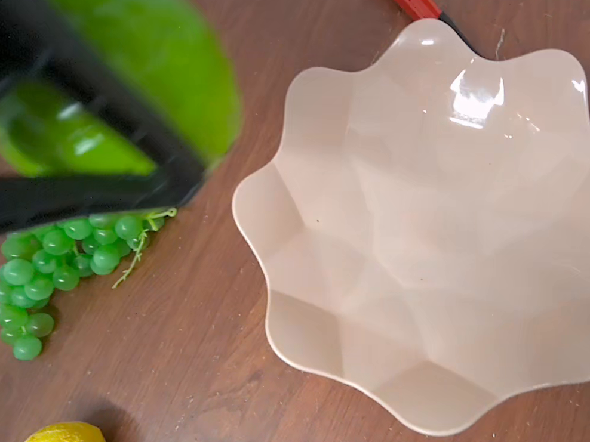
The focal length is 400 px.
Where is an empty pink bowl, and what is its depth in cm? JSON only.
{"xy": [445, 226], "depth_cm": 30.6}
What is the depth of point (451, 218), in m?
0.307
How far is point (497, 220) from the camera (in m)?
0.297
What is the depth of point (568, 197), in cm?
27.1
